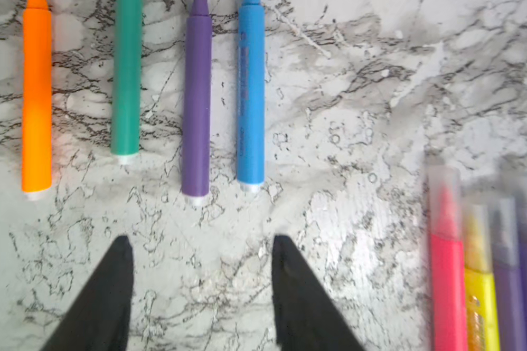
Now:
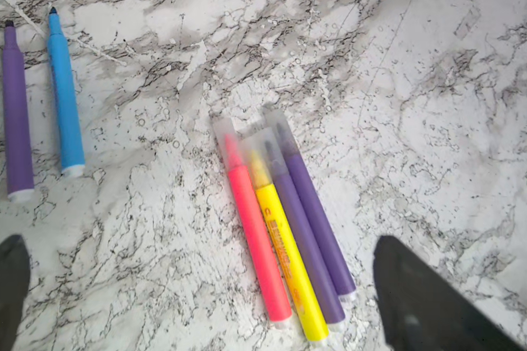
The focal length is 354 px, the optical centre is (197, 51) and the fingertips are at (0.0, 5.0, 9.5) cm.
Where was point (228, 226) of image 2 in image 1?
[413, 292]
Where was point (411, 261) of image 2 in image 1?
out of view
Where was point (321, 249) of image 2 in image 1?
out of view
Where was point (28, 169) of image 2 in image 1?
[204, 171]
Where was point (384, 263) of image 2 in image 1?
out of view
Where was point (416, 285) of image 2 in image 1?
out of view
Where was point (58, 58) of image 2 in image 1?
[253, 39]
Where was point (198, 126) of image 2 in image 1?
[406, 162]
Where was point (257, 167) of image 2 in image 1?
[476, 243]
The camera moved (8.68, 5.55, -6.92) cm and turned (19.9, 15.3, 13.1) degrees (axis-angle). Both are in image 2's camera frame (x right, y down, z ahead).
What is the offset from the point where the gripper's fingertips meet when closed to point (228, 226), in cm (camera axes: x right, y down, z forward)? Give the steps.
Match in image 1: (413, 292)
Lens distortion: small
Without the rotation = (413, 292) rotated by (-19.9, -15.3, -13.1) degrees = (413, 405)
Shift in x = 413 − 228 = 185 px
Pixels from centre = 413 − 197 = 216 px
Depth = (focal length × move right − pixels from centre × move ahead) / shift = (354 × 8.68 − 216 × (-6.92)) / 185 = (3072.72 − (-1494.72)) / 185 = 4567.44 / 185 = 24.7 cm
Right of the camera ≈ 2.1 cm
Down from the camera ≈ 11.4 cm
Offset = (right, down, depth) − fingertips = (2.1, 11.4, 24.7) − (0.0, 5.0, 9.5) = (2.1, 6.4, 15.2) cm
Is that point where the fingertips would close? no
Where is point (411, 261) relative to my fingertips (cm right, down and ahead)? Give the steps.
Match in image 1: out of view, so can't triangulate
Depth ≈ 8.4 cm
Right of the camera ≈ 5.1 cm
Down from the camera ≈ 4.7 cm
Offset = (right, down, depth) − fingertips = (5.1, 4.7, 8.4) − (0.0, 5.0, 9.5) = (5.1, -0.3, -1.1) cm
Is that point where the fingertips would close? no
